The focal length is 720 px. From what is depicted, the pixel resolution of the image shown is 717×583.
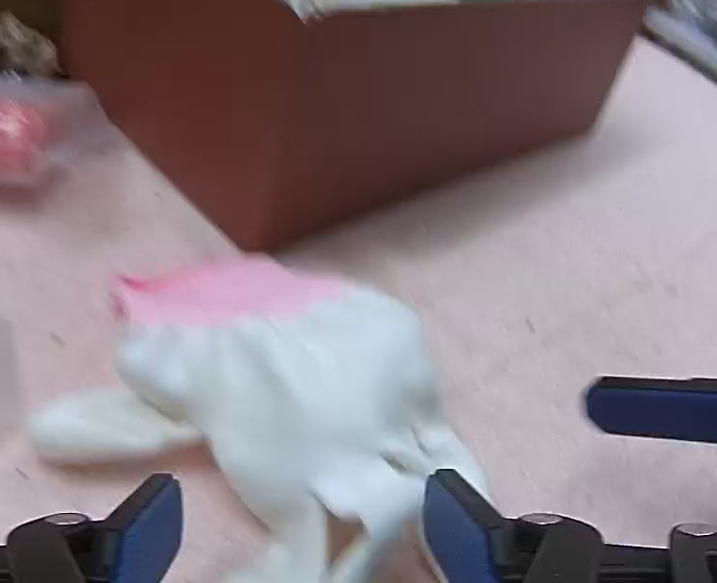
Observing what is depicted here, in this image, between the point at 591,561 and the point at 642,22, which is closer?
the point at 591,561

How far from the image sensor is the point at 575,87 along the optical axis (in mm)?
380

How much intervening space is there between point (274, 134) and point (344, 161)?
0.036 m

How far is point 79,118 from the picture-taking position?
30.1 cm

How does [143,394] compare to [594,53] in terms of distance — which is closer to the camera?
[143,394]

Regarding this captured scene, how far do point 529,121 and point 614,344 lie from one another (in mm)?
133

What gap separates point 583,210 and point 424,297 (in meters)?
0.135

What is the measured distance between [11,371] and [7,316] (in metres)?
0.025

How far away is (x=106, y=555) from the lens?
94mm

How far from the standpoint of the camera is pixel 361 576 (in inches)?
6.21

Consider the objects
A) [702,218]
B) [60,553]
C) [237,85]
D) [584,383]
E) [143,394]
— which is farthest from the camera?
[702,218]

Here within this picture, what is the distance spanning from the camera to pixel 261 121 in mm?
244

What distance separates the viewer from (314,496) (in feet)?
0.548

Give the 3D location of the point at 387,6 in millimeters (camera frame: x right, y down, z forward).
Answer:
(10, -93, 222)

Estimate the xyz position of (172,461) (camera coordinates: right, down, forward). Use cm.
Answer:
(-5.5, 5.1, 20.4)

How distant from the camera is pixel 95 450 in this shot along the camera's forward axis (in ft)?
0.631

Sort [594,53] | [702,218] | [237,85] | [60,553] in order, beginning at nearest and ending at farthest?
[60,553] < [237,85] < [594,53] < [702,218]

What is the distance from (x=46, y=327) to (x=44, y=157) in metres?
0.075

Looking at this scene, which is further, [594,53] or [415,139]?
[594,53]

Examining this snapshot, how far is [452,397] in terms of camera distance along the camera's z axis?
0.253m

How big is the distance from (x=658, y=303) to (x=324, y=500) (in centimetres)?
22.9

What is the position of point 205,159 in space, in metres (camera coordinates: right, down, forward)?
(-0.061, -0.053, 0.279)

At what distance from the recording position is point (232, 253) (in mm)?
282
